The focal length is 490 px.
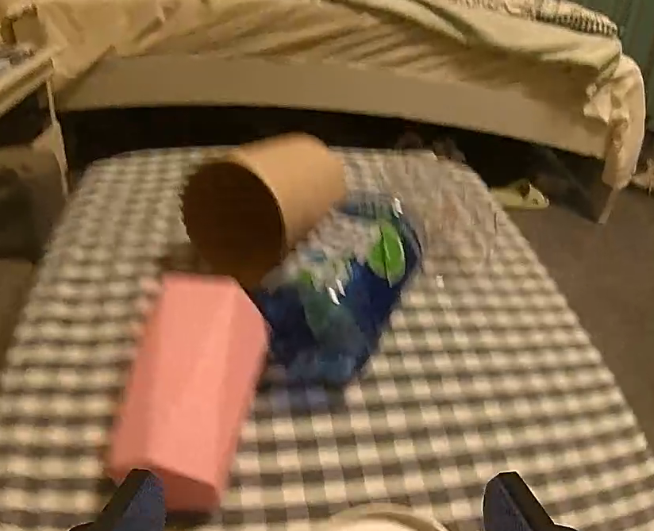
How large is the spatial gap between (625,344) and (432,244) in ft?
3.332

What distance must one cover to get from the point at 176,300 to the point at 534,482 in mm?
209

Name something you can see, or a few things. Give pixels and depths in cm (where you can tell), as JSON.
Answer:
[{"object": "checked tablecloth", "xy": [500, 377], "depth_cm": 28.6}, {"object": "bed", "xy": [341, 18], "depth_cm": 120.7}, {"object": "pink cup", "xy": [190, 388], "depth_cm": 19.2}, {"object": "brown paper cup", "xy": [261, 209]}, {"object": "blue plastic packet", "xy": [341, 298], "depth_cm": 23.3}]

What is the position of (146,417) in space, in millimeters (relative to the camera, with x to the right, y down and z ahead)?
(-73, 59, 180)

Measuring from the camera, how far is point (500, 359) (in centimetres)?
29.8

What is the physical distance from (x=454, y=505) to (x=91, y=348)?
0.728ft

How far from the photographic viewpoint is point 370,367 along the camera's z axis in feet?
0.918

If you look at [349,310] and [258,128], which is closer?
[349,310]

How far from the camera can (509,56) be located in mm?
1255

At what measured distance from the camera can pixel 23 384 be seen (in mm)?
237

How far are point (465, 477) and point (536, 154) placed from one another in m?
1.837

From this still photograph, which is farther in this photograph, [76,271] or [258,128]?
[258,128]

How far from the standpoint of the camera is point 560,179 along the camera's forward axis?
66.92 inches

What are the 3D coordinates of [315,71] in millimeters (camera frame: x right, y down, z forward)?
(-30, -539, 1276)

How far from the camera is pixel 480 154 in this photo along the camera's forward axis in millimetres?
1702

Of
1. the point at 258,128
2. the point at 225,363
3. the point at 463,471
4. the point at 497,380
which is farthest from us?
the point at 258,128

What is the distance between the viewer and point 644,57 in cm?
264.1

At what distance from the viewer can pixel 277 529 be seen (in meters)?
0.198
